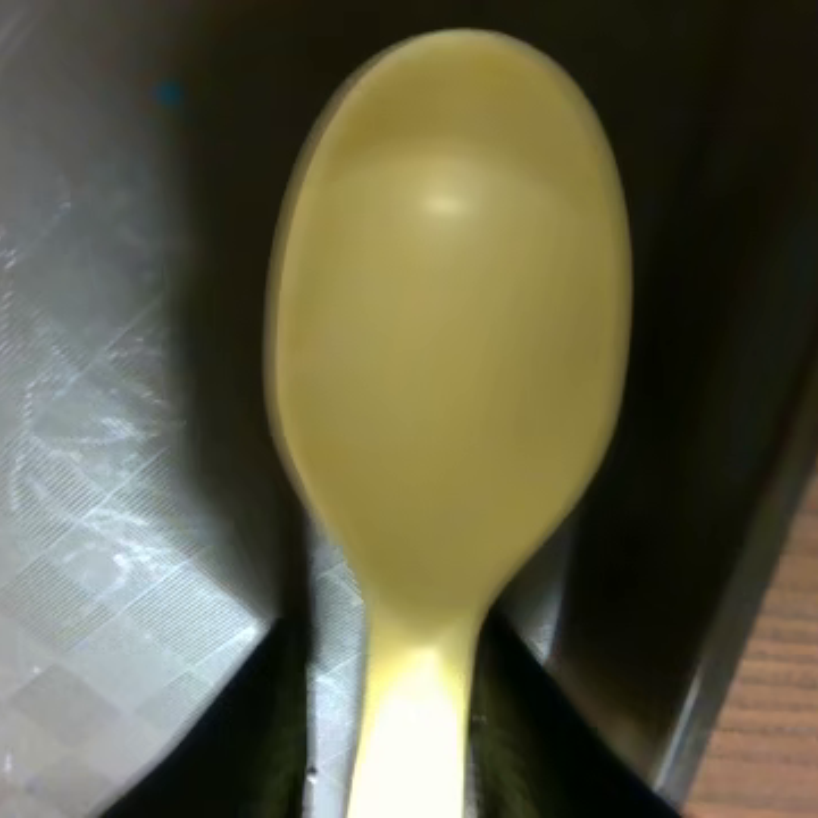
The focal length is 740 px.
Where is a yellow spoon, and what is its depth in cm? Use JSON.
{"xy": [453, 291], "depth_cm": 7.1}
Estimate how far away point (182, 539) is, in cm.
9.3
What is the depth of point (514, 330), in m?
0.072
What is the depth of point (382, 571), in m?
0.080
